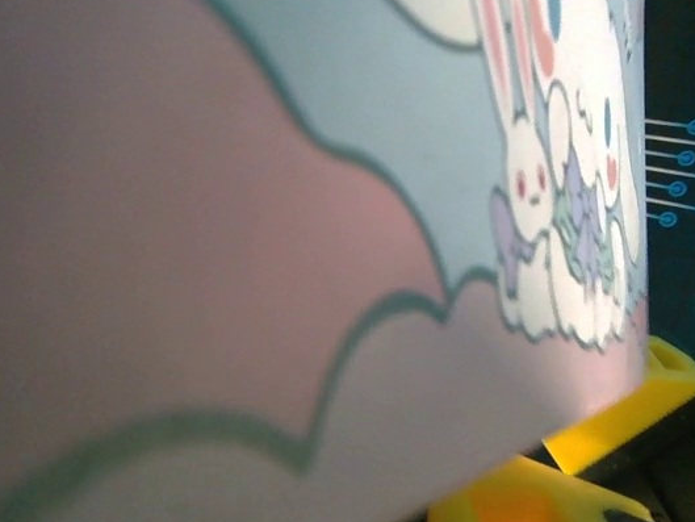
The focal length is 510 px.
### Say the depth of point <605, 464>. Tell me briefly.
It's 6.7 inches away.

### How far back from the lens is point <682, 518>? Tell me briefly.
Around 6.2 inches.

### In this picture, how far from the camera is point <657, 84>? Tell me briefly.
It's about 23.7 inches away.

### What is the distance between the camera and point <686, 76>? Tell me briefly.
23.1 inches or so.

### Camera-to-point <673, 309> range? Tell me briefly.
The camera is 23.0 inches from point <673, 309>.

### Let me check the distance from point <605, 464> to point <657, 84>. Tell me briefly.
My estimate is 23.4 inches.

